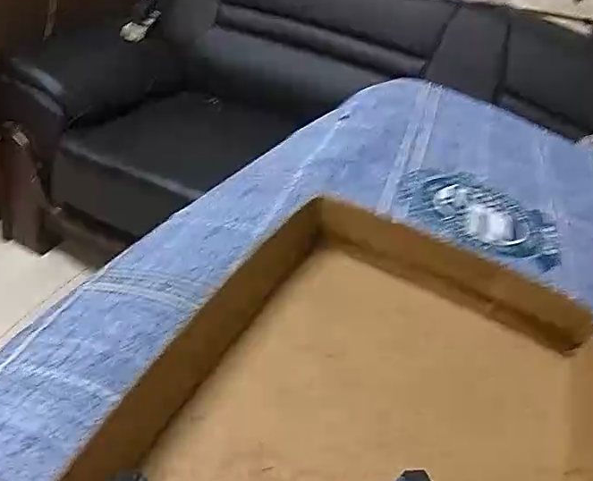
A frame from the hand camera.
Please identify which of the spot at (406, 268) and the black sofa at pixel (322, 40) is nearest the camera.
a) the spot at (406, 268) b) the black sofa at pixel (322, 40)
a) the spot at (406, 268)
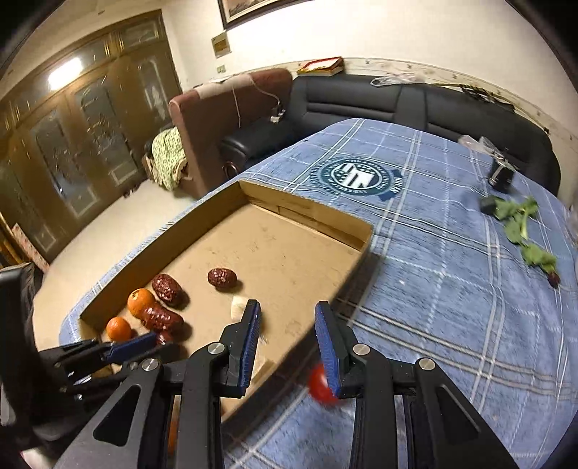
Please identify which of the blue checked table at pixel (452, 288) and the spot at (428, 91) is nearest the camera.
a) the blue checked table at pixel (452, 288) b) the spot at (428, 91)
a) the blue checked table at pixel (452, 288)
